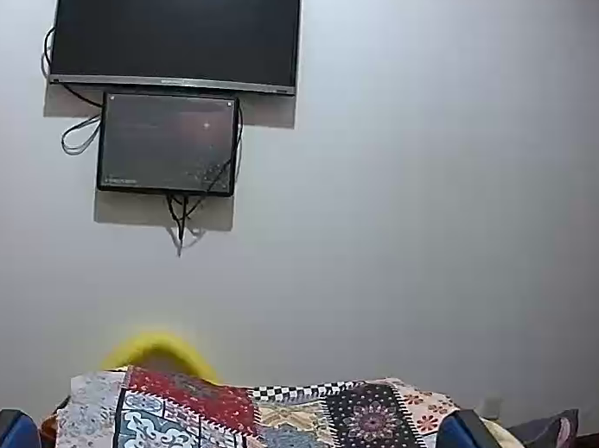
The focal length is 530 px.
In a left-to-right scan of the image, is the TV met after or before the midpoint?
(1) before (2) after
1
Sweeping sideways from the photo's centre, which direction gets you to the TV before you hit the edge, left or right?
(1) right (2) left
2
